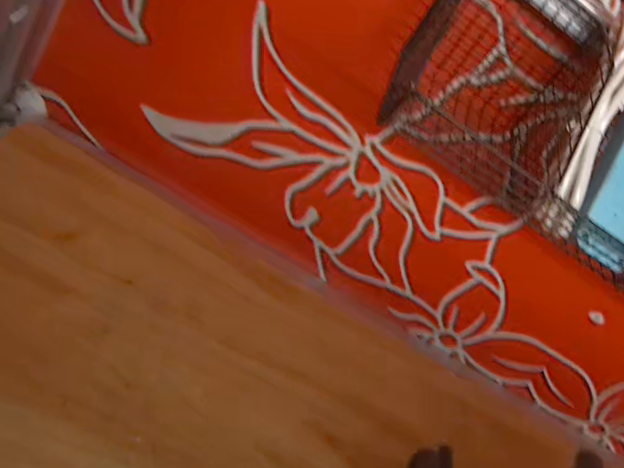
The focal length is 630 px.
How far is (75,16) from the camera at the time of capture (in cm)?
63.1

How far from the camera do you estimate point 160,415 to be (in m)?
0.567

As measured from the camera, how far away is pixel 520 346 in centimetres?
72.9

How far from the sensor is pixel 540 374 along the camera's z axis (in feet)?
2.442

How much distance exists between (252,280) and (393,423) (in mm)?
190

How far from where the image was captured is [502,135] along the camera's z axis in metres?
0.578

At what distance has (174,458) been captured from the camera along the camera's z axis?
1.812 feet

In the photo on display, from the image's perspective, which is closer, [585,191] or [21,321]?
[585,191]

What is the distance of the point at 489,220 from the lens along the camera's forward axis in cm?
64.1

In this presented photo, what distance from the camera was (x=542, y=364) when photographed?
73.6 centimetres

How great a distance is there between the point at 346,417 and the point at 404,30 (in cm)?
34.0

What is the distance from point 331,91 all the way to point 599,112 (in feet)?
0.866

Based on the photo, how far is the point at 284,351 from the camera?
0.646 m

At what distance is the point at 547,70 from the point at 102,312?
415 mm

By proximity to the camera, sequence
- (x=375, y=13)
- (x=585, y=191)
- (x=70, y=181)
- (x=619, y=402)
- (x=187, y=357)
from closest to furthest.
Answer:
1. (x=585, y=191)
2. (x=375, y=13)
3. (x=187, y=357)
4. (x=70, y=181)
5. (x=619, y=402)

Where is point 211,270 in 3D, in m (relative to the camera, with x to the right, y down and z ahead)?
(-0.083, 0.028, 0.665)

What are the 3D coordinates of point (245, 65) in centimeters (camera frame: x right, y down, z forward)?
(-5.5, -14.7, 61.3)

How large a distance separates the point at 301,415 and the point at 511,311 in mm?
249

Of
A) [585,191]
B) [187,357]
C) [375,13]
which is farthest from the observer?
[187,357]

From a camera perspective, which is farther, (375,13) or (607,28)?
(375,13)

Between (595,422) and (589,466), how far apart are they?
1.526ft

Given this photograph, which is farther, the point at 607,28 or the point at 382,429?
the point at 382,429

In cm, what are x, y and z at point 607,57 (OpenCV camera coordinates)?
(21.6, -12.1, 41.8)
